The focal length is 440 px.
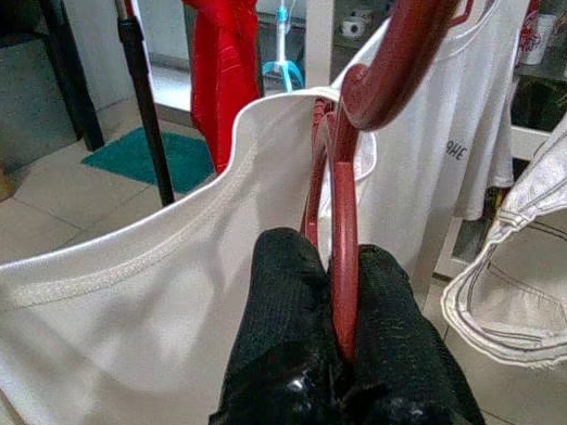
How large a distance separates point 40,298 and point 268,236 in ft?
0.34

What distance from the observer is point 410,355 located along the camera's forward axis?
6.0 centimetres

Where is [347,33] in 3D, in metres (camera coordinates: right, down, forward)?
(0.135, -0.384, 0.933)

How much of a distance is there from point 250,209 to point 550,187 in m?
0.27

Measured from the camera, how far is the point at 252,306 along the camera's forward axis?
2.68 inches

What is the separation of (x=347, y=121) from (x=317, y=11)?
3.032 feet

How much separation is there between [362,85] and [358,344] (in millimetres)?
40

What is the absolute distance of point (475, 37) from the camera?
39.6 centimetres

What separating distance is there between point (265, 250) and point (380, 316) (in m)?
0.03

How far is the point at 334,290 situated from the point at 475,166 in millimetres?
544

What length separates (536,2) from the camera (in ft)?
2.52

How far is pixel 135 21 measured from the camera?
1.967ft

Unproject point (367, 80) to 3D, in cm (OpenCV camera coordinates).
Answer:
(1.3, -2.0, 6.6)

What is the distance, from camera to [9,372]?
16.0 cm

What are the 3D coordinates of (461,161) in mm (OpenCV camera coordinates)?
(212, -62, 517)

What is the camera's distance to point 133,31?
60.1 centimetres

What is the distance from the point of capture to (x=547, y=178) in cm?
34.3

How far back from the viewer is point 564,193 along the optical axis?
1.086 feet
